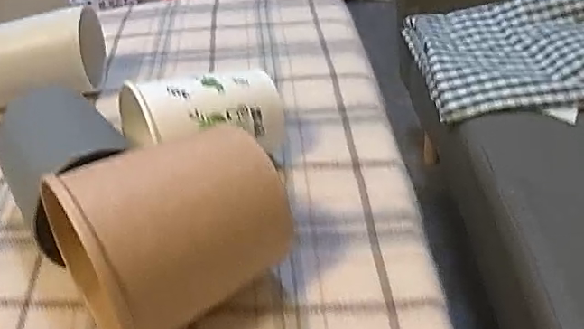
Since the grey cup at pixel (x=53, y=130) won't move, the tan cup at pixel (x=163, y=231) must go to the left in the image to meet it.
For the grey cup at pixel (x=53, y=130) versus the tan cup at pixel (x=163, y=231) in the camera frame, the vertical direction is up.
